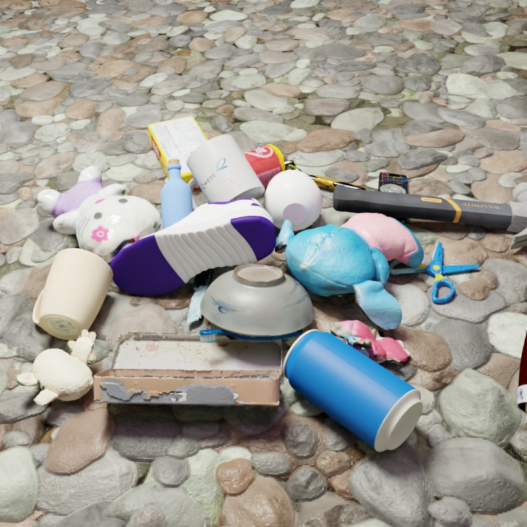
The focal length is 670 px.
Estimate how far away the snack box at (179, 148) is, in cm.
121.3
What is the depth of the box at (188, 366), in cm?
81.3
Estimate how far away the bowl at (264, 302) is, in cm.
87.2
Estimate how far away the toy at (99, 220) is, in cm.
104.3
